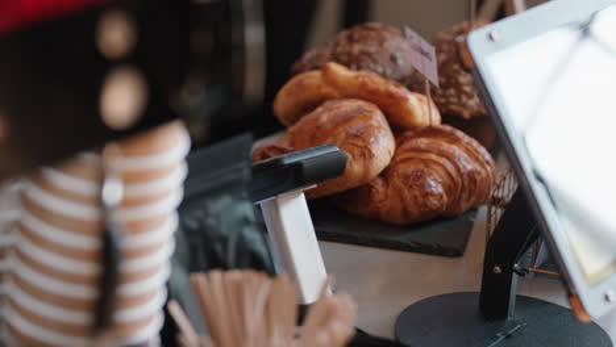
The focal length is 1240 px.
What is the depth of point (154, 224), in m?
0.677
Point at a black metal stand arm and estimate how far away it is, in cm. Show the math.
Pixel: (506, 259)
Opposite edges: (490, 318), (521, 192)
Size in pixels = √((521 − 490)² + (318 − 192)²) = 130 px
True size ≈ 9.9 cm
Distance from the camera = focal length × true size ÷ size in pixels = 1240 × 9.9 ÷ 130 = 94.4 cm
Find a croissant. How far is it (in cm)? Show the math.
Pixel: (353, 88)
Opposite edges: (282, 88), (435, 105)
Size in pixels = √((435 − 282)² + (105 − 88)²) = 154 px
True size ≈ 16.4 cm
Distance from the camera = focal length × true size ÷ size in pixels = 1240 × 16.4 ÷ 154 = 132.1 cm
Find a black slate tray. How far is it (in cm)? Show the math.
Pixel: (392, 234)
Opposite edges: (313, 222), (467, 239)
Size in pixels = √((467 − 313)² + (239 − 222)²) = 155 px
True size ≈ 14.8 cm
Distance from the camera = focal length × true size ÷ size in pixels = 1240 × 14.8 ÷ 155 = 118.4 cm
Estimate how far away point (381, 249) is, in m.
1.172
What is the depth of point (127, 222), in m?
0.669
